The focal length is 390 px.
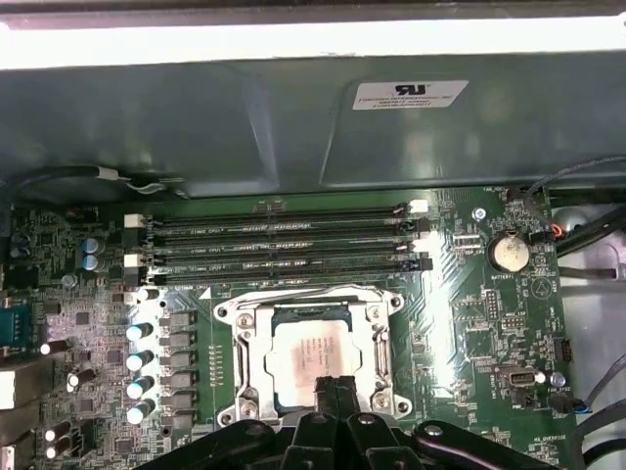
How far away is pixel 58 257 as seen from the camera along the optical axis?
211mm

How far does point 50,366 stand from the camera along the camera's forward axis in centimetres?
20.3

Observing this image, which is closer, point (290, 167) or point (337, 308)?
point (290, 167)

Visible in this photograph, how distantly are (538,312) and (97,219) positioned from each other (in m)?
0.25

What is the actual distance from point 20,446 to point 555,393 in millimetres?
281

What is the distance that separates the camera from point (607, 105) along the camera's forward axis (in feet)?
0.42

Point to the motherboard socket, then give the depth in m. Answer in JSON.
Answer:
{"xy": [245, 365], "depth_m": 0.204}

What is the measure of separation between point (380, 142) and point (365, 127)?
0.058 feet

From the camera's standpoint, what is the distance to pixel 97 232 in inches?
8.39

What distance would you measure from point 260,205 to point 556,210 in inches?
7.29

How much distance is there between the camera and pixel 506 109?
0.410 ft

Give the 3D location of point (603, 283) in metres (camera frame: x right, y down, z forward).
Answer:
(0.181, 0.027, 0.238)

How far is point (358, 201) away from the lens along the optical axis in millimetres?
219

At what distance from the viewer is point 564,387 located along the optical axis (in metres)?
0.21

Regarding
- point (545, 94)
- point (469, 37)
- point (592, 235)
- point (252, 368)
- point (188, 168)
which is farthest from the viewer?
point (592, 235)

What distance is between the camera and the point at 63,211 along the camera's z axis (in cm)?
21.4

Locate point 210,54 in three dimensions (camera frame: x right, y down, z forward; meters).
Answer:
(-0.018, -0.033, 0.069)

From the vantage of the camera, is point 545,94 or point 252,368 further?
point 252,368
